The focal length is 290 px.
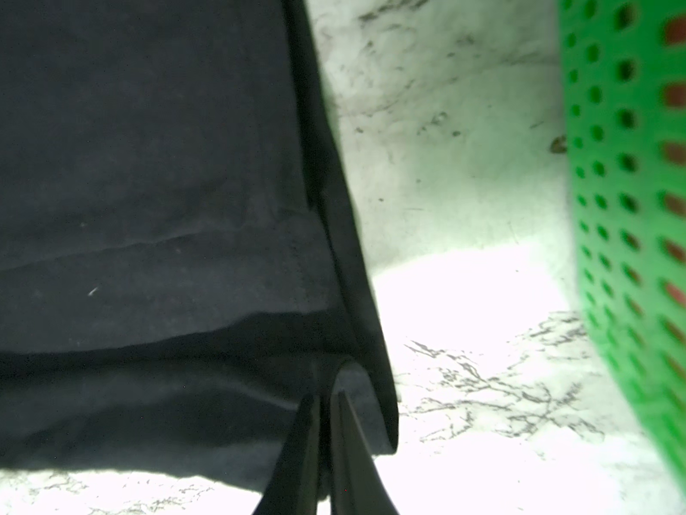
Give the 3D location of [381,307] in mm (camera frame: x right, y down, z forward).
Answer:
(16, 19, 123)

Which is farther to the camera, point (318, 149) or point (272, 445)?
point (272, 445)

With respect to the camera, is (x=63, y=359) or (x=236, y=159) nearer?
(x=236, y=159)

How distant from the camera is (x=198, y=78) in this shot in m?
0.094

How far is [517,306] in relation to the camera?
118 millimetres

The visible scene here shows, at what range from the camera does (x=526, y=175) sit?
0.102 m

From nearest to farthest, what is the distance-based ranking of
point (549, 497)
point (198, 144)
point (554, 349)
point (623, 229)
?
point (623, 229), point (198, 144), point (554, 349), point (549, 497)

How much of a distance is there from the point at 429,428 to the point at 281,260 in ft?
0.345

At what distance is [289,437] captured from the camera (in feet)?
0.245

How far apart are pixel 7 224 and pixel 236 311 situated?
0.101 meters

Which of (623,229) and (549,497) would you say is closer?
(623,229)

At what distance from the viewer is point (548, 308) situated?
118mm

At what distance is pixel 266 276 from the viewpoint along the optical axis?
119 millimetres

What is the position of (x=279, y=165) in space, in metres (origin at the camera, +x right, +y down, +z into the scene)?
(-0.023, -0.031, 0.101)

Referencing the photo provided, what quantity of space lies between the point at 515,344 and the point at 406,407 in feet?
0.182

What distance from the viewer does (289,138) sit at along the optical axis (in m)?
0.098

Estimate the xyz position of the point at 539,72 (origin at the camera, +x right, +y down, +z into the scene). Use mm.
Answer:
(60, -53, 91)

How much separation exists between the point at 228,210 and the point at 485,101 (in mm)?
94

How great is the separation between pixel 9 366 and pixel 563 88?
0.900 ft

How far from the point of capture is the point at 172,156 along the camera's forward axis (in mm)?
102

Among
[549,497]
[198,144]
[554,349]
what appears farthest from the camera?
[549,497]

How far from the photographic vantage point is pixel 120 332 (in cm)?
13.2

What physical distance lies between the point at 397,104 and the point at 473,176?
0.115ft
